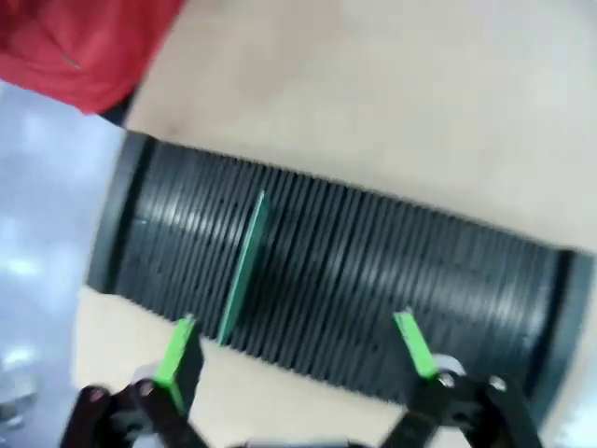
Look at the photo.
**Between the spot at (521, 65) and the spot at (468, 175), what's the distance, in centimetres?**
16.2cm

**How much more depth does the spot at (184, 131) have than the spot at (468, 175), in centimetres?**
6.9cm

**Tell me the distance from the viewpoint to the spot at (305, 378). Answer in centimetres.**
29.4cm

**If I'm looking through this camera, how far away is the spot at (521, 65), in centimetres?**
29.2cm

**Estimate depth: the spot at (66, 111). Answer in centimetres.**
163.5cm

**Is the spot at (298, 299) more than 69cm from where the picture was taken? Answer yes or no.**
no

